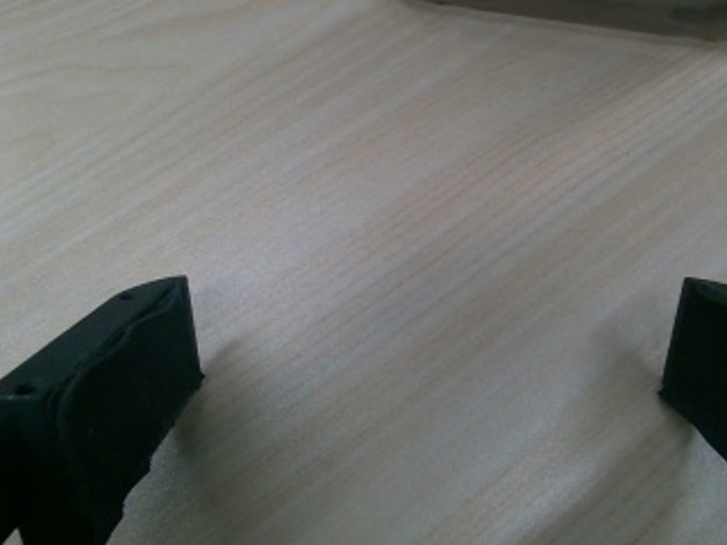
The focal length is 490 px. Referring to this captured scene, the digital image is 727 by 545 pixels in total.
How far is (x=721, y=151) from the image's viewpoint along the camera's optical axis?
123mm

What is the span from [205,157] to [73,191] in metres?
0.03

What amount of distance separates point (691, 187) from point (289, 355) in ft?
0.35

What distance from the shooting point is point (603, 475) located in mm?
92

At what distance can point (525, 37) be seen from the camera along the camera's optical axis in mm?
143

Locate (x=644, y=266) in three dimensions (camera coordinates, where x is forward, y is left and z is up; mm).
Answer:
(110, -65, 1)

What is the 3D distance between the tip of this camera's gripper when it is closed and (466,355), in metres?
0.01

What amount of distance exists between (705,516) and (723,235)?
64 millimetres

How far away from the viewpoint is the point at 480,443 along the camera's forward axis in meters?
0.10

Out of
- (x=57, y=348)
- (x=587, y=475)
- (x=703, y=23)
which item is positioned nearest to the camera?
(x=57, y=348)

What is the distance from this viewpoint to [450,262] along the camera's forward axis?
0.371ft

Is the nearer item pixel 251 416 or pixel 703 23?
pixel 251 416

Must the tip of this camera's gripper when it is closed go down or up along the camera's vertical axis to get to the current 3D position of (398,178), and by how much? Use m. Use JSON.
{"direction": "up", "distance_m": 0.031}

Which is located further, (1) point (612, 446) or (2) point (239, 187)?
(2) point (239, 187)

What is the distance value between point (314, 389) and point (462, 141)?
2.87 inches

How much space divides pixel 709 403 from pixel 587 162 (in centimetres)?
6.8

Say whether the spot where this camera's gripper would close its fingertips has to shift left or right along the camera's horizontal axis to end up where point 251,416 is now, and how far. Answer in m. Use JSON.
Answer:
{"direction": "left", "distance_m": 0.038}

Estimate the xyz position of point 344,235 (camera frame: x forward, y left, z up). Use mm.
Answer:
(117, 4, 9)

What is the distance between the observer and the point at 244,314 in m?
0.11

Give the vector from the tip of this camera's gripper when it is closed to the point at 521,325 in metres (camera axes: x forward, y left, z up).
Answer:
(-0.007, -0.019, -0.004)

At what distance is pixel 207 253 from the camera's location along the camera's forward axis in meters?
0.12

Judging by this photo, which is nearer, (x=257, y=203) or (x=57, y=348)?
(x=57, y=348)

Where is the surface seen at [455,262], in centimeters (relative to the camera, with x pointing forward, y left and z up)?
(11.3, -2.1, 0.2)

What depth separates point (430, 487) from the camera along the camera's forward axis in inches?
3.66

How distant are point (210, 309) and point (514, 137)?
0.09m

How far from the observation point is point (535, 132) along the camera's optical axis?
128 millimetres

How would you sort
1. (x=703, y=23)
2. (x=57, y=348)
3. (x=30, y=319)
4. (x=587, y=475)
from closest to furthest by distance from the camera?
(x=57, y=348) < (x=587, y=475) < (x=30, y=319) < (x=703, y=23)
